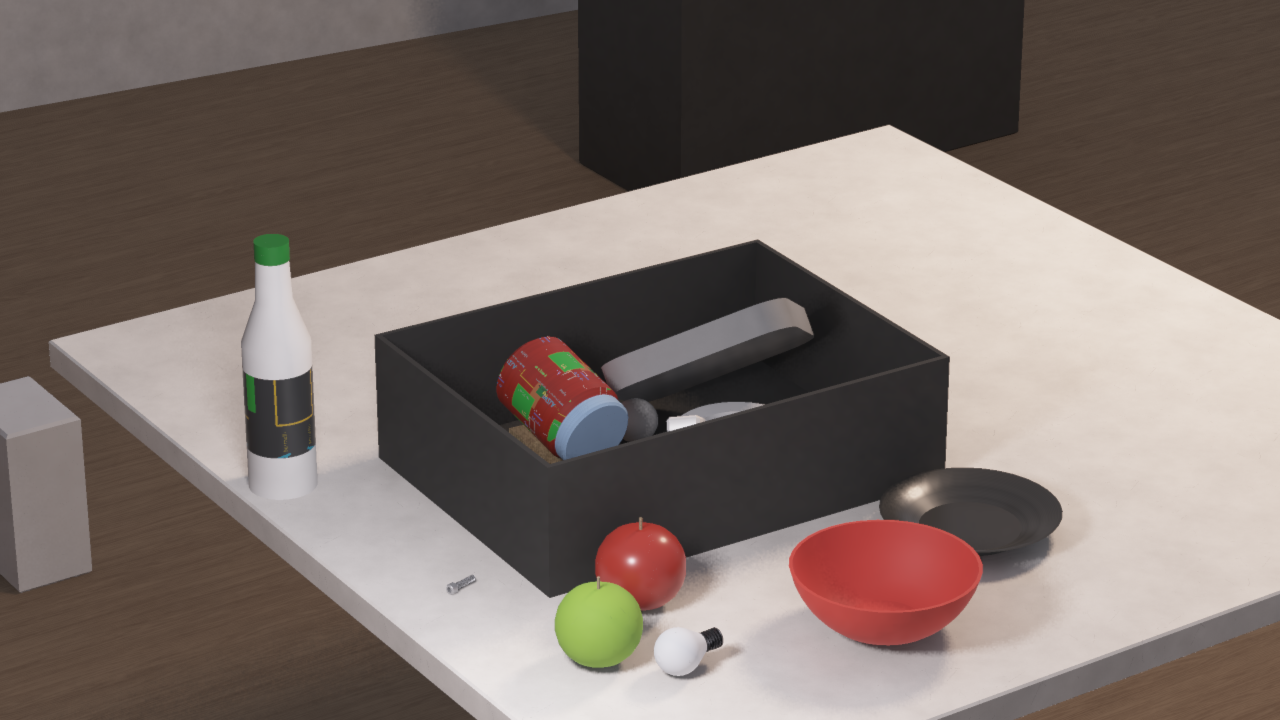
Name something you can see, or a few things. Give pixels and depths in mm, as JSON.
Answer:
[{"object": "jar", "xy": [561, 399], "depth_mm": 3004}, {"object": "bolt", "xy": [459, 584], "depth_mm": 2895}]

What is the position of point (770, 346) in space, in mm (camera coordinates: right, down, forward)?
(116, -12, 3118)

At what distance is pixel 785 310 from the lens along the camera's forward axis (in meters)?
3.048

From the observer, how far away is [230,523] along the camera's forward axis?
4450 millimetres

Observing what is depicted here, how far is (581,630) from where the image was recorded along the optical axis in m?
2.750

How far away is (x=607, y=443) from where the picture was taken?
3035mm

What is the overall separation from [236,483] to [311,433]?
89mm

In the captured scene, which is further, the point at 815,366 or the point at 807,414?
the point at 815,366

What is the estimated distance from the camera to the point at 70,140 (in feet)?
18.481

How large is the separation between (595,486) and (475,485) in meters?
0.136

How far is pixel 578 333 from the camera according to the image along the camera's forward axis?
3.179 m

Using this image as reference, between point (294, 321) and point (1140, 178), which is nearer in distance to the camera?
point (294, 321)

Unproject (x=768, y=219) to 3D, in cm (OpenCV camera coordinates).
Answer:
(13.2, -14.4, 360.6)

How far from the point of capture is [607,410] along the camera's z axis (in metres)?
3.007

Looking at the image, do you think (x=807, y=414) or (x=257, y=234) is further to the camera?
(x=257, y=234)

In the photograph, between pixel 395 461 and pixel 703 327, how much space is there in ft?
0.975

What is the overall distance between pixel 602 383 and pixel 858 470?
0.761 feet

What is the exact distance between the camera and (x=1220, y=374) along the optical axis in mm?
3271
